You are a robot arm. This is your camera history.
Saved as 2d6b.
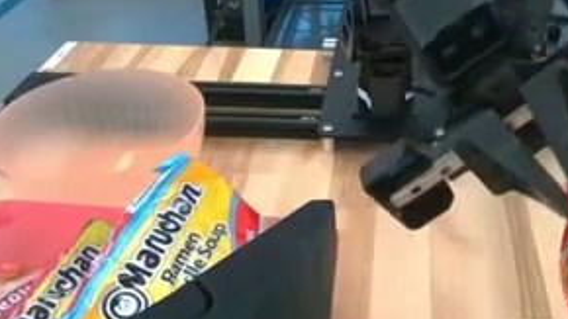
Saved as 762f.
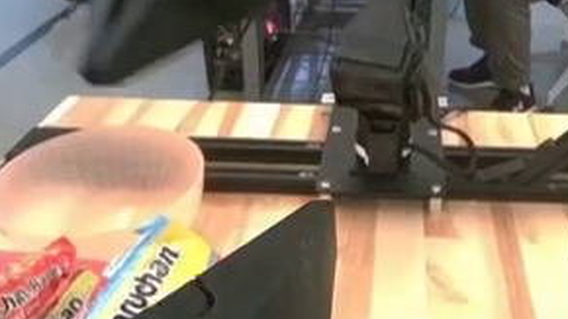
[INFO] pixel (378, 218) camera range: 60.5cm
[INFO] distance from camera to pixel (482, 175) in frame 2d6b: 33.1cm
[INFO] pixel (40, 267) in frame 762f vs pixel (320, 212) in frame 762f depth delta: 32.1cm
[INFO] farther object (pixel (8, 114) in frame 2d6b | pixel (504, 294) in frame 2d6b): pixel (8, 114) in frame 2d6b
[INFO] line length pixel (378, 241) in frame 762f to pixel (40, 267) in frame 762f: 27.7cm
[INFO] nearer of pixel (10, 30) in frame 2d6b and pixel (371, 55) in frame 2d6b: pixel (371, 55) in frame 2d6b
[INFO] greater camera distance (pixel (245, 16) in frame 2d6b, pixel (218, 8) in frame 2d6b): pixel (218, 8) in frame 2d6b
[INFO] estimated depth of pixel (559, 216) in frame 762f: 58.1cm
